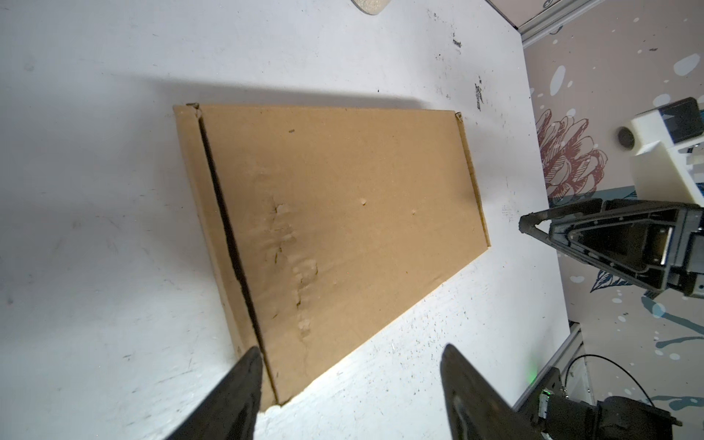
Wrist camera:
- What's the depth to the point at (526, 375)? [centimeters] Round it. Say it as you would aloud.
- Forty-three centimetres.
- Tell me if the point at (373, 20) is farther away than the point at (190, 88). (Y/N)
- Y.
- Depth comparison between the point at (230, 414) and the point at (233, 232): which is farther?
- The point at (233, 232).
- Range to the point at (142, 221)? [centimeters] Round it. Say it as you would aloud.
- Fifteen centimetres.
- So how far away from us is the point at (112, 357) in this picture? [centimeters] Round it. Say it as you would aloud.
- Fourteen centimetres.
